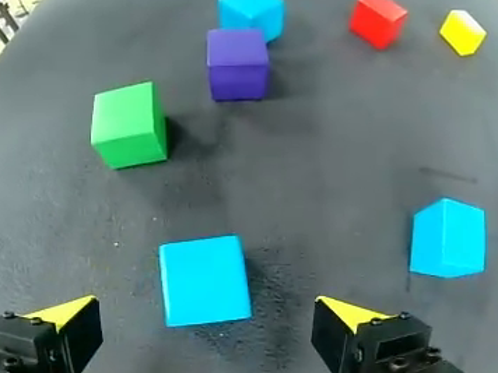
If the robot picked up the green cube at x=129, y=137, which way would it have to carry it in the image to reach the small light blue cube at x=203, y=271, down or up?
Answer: down
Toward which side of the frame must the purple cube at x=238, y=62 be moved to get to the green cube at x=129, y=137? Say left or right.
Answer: left
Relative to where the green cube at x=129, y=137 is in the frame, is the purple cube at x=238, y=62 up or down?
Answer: up
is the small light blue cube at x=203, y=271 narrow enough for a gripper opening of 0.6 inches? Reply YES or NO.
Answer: NO
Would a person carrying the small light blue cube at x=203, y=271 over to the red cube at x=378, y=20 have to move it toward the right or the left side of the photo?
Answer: right
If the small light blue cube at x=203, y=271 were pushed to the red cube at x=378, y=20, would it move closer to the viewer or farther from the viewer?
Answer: farther
